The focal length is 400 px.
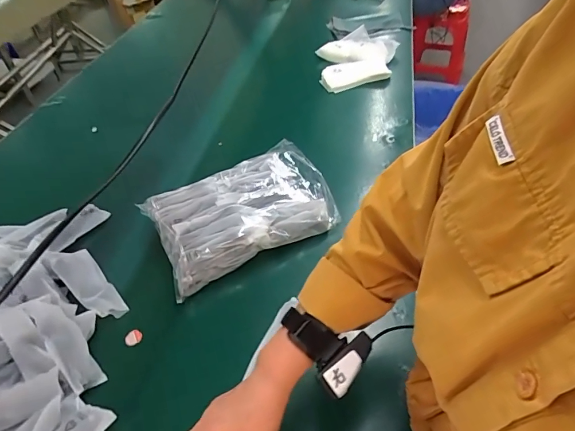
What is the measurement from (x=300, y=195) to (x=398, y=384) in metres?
0.344

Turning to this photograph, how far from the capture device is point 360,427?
19.11 inches

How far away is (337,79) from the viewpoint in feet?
3.488

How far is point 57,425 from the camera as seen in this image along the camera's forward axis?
0.467 m

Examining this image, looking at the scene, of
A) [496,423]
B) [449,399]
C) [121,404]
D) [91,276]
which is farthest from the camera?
[91,276]

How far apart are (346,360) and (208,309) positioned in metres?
0.325

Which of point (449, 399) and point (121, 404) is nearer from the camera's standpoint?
point (449, 399)

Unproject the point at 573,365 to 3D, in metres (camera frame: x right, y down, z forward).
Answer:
(0.122, 0.064, 0.168)

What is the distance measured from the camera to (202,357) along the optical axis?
0.654 metres

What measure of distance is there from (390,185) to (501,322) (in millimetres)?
211

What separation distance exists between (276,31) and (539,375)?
1.413 m

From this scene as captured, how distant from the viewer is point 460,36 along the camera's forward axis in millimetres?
2236

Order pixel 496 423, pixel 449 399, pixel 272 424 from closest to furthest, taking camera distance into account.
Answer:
pixel 496 423, pixel 449 399, pixel 272 424

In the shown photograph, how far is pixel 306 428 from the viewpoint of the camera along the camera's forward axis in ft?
1.592

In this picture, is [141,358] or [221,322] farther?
[221,322]

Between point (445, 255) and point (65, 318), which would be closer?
point (445, 255)

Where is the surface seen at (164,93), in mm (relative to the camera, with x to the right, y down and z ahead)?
(-523, -517, 1677)

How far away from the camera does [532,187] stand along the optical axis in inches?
8.31

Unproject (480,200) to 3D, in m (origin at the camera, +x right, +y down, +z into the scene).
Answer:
(0.113, -0.009, 0.231)

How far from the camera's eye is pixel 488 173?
9.05 inches

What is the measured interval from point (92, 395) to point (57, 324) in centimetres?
11.4

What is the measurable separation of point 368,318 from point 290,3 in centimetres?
147.3

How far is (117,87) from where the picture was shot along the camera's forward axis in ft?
4.371
